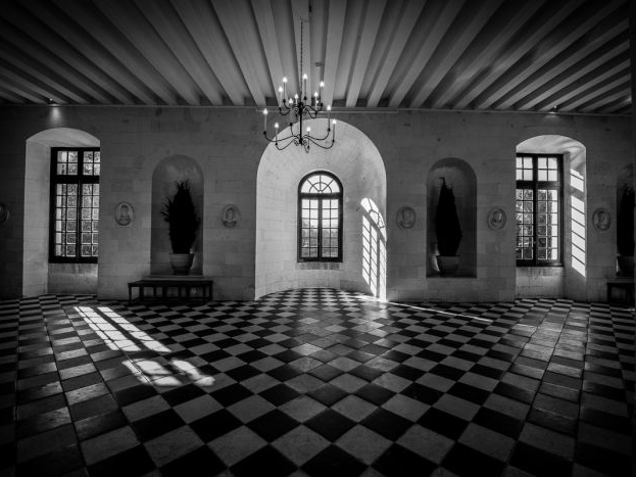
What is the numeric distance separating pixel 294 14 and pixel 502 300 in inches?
244

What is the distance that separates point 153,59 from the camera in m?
4.43

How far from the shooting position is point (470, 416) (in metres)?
2.03

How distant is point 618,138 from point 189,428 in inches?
353

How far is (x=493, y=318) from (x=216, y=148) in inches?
235

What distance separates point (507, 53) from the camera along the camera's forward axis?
4080 millimetres

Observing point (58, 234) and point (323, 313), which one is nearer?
point (323, 313)

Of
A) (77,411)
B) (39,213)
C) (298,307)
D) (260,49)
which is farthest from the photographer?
(39,213)

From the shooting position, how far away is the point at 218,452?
1666 millimetres

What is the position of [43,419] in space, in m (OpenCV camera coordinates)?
(-1.86, 1.22, 1.99)

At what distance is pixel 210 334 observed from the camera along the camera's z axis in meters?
3.77

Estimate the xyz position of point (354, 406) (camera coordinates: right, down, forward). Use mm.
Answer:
(273, 1242, 2150)

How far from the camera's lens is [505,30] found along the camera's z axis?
3.60 meters

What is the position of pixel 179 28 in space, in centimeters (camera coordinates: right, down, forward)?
(-181, -275, 381)

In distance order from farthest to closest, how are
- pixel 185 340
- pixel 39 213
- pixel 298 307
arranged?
pixel 39 213 → pixel 298 307 → pixel 185 340

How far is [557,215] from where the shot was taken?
666 cm

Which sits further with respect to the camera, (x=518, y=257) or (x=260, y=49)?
(x=518, y=257)

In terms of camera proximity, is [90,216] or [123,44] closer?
[123,44]

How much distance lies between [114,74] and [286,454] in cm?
600

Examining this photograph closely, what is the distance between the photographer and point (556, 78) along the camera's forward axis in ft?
15.6

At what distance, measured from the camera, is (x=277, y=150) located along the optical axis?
6.24 meters

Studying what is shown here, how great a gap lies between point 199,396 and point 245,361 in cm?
70

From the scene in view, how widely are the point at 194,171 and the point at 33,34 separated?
9.74 feet
